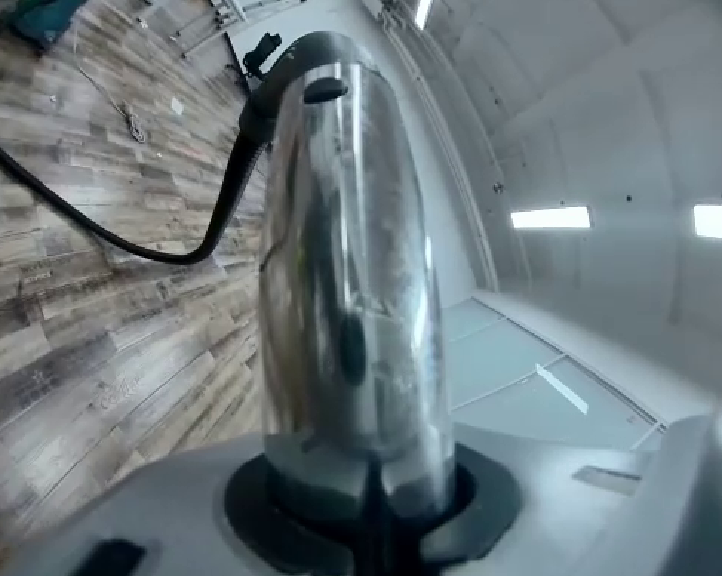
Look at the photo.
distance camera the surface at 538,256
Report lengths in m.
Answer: 3.237 m.
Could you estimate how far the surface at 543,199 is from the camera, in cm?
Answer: 281.3 cm.
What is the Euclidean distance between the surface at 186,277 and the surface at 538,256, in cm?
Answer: 453.4 cm.
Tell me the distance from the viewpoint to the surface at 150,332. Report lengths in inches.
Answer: 27.7 in.
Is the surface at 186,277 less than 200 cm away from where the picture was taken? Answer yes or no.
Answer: Yes.
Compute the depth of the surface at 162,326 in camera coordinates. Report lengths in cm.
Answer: 77.4 cm.
